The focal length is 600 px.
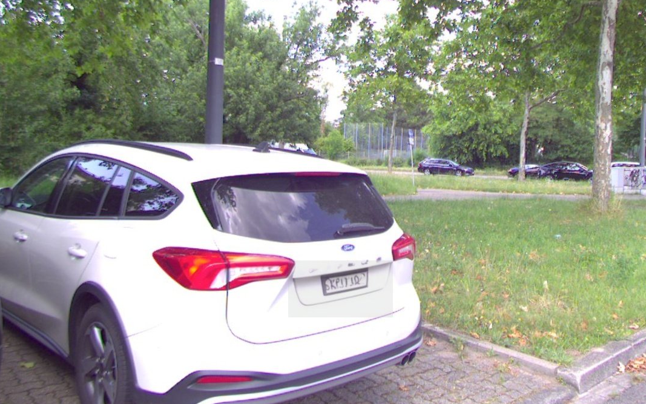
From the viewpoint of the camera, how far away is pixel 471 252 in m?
7.92

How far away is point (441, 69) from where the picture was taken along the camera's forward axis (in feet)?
119

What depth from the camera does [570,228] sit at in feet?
33.3

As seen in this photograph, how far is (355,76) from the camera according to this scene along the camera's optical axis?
44.6m

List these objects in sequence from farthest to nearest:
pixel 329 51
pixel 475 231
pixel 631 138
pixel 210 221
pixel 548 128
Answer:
pixel 631 138, pixel 548 128, pixel 329 51, pixel 475 231, pixel 210 221

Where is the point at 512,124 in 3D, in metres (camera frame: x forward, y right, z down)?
(61.65, 19.85, -7.84)

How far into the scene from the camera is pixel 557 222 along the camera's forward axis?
37.8ft

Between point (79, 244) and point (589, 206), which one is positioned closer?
point (79, 244)

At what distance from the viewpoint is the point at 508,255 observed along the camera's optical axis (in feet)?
25.3

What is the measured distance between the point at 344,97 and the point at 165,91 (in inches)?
850

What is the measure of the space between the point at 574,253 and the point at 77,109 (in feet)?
56.8

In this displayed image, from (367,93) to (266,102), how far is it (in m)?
16.8

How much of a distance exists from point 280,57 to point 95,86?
8626 mm

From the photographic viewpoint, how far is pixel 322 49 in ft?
87.7

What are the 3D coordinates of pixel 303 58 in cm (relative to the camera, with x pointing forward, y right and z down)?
(2659, -86, -617)

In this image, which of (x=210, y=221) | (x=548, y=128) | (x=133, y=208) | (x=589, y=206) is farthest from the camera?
(x=548, y=128)

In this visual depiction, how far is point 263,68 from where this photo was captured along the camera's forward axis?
25.7m

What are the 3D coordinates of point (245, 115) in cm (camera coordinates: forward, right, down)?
(2485, -320, -346)

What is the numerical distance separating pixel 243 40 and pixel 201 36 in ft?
7.12

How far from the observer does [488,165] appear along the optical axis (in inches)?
2585

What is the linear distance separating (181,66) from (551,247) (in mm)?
22032

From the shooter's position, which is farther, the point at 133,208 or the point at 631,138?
the point at 631,138

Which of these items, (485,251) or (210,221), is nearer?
(210,221)
